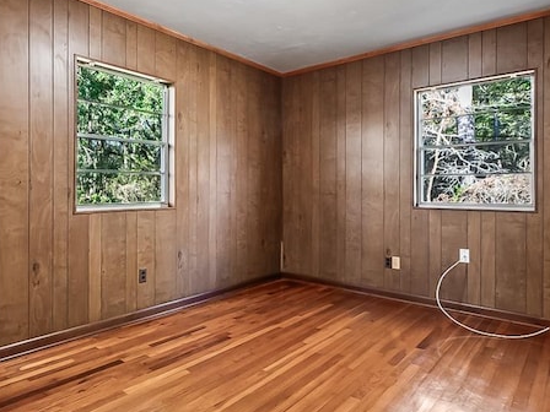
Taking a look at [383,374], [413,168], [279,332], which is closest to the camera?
[383,374]

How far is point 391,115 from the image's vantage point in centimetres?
400

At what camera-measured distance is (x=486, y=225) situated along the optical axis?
3.57 m

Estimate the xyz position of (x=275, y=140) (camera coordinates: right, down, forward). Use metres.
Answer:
(0.00, -0.79, 4.75)

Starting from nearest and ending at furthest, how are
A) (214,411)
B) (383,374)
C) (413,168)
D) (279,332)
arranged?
(214,411) < (383,374) < (279,332) < (413,168)

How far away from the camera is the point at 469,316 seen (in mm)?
3588

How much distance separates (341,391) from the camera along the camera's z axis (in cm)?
226

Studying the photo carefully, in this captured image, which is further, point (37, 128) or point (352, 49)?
point (352, 49)

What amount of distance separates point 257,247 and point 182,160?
1431 millimetres

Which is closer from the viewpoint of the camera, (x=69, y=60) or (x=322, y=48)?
(x=69, y=60)

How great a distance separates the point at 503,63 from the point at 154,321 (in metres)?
3.60

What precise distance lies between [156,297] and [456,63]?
11.0ft

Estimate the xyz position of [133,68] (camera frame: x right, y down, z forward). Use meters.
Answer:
(-1.17, -1.14, 3.15)

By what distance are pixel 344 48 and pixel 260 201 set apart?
185 cm

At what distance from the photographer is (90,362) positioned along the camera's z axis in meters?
2.51

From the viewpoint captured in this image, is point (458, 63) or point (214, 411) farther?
point (458, 63)

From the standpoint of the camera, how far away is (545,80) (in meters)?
3.24

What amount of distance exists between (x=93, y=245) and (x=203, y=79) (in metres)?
1.88

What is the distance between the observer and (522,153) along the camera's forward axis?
3423 millimetres

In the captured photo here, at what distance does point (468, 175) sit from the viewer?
3699mm

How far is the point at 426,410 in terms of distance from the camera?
6.96 ft

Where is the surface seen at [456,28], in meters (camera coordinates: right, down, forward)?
(1.55, -1.54, 3.49)

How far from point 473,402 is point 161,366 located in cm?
174
